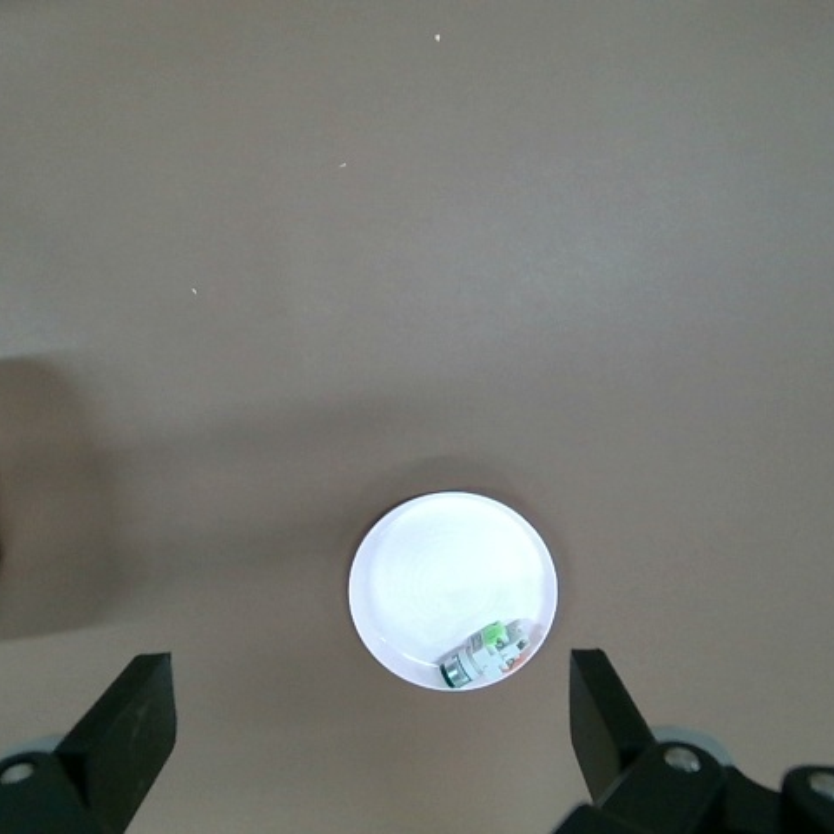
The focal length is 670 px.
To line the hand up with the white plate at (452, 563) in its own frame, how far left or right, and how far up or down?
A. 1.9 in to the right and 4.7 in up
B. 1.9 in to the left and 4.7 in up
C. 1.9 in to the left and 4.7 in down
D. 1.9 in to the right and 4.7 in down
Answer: D. 1.9 in to the right and 4.7 in down
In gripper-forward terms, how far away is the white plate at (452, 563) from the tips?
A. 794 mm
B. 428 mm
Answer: B. 428 mm
